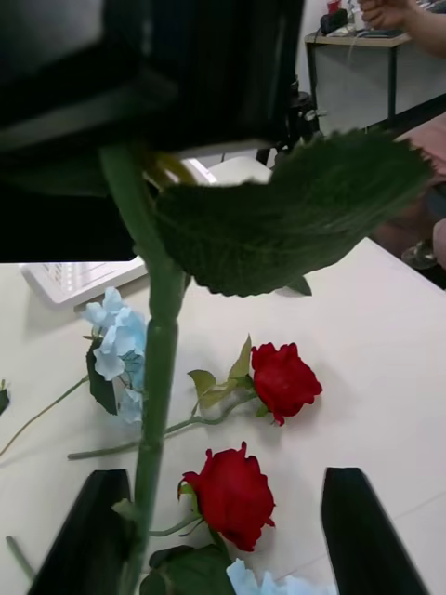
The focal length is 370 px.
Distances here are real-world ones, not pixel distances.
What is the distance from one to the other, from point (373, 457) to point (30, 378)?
0.501 meters

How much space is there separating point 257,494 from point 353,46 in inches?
99.23

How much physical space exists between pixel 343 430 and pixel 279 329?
0.165 meters

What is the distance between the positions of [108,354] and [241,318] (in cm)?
21.4

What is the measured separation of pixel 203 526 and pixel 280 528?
73 millimetres

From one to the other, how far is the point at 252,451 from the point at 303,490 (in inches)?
2.57

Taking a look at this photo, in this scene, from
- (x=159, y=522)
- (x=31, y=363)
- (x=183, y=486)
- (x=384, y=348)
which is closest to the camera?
(x=183, y=486)

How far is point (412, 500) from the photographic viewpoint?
316mm

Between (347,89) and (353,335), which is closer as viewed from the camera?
(353,335)

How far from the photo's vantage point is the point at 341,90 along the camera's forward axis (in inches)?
89.58

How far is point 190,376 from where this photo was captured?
18.16 inches

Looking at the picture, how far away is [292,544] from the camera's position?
1.040 ft

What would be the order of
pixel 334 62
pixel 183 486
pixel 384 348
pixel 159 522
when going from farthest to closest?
pixel 334 62, pixel 384 348, pixel 159 522, pixel 183 486

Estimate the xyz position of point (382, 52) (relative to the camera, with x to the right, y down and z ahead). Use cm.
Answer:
(95.8, -143.8, 210.8)

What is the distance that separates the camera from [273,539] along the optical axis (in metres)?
0.324

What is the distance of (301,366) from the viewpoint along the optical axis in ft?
1.267

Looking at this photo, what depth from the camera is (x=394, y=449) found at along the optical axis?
35.0 cm

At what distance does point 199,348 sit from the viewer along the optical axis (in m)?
0.521

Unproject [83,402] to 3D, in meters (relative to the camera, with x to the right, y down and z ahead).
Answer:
(-0.188, 0.144, 0.507)

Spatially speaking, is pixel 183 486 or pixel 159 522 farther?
pixel 159 522

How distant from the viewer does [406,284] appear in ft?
1.630

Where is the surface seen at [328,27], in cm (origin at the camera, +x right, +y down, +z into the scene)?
(61.0, -150.4, 200.1)

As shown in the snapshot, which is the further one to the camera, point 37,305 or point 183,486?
point 37,305
